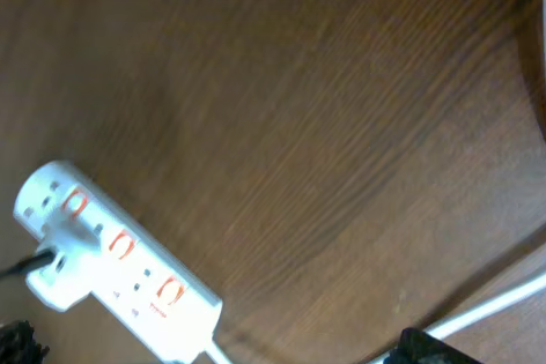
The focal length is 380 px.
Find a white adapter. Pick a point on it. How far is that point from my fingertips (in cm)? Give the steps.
Where the fingertips would meet: at (218, 343), depth ≈ 9.5 cm
White adapter: at (115, 265), depth ≈ 30.4 cm
Forward = object depth - fingertip depth = 30.4 - 9.5 = 20.9 cm
Right of the fingertips ≈ -8.4 cm
Down from the fingertips ≈ 1.4 cm
Total distance = √(forward² + right² + down²) = √(20.9² + (-8.4)² + 1.4²) = 22.6 cm
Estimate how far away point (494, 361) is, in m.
0.243
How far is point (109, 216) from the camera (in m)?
0.305
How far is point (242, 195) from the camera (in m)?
0.283
